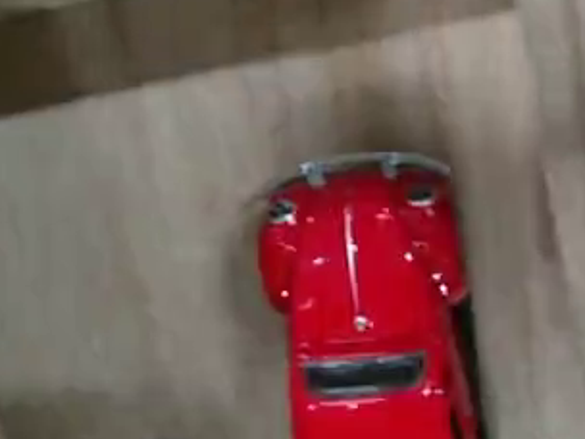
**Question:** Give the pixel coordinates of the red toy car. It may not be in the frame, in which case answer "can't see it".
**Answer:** [372, 378]

